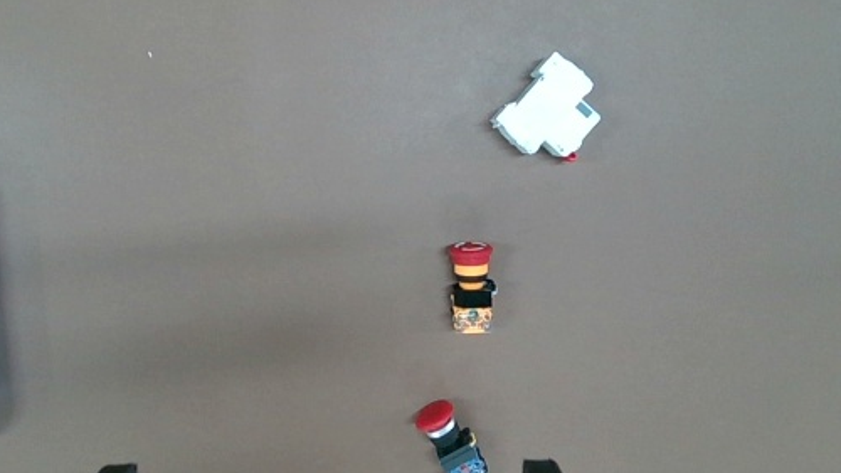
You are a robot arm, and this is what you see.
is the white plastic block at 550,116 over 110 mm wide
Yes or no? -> no
